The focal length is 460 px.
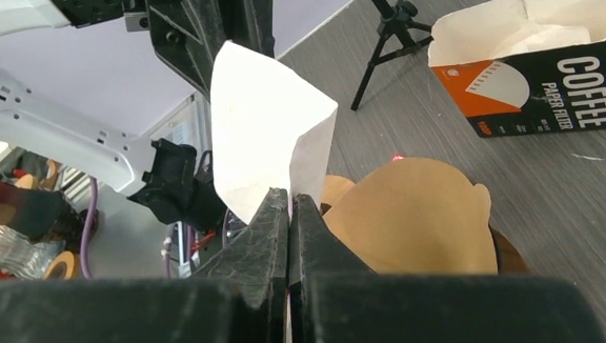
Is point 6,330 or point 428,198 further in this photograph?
point 428,198

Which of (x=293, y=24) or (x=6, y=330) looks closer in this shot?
(x=6, y=330)

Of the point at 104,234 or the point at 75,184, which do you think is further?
the point at 75,184

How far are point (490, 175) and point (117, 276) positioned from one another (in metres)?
0.604

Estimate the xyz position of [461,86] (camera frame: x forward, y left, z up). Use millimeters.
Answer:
(400, -140, 75)

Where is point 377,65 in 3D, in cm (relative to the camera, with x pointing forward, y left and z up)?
(57.5, -9.5, 13.5)

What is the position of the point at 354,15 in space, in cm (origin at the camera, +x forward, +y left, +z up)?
(69.9, -8.0, 24.4)

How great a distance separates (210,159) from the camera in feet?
2.362

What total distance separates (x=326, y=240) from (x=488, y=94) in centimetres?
34.9

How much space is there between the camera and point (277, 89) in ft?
0.547

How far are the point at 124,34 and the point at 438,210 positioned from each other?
680 mm

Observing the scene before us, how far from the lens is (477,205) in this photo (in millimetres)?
205

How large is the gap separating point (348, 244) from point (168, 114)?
706mm

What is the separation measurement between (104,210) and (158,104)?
9.13 inches

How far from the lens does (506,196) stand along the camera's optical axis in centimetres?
43.2

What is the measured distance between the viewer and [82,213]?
0.881 metres

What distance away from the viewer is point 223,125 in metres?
0.181

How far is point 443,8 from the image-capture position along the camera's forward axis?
59.1 cm

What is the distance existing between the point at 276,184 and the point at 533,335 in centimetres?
13.4

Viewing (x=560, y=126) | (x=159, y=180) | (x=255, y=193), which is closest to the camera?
(x=255, y=193)

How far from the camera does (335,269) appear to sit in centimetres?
8.6

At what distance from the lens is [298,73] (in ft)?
2.347

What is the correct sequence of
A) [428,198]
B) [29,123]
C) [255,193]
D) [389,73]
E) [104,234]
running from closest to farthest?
[255,193], [428,198], [29,123], [389,73], [104,234]
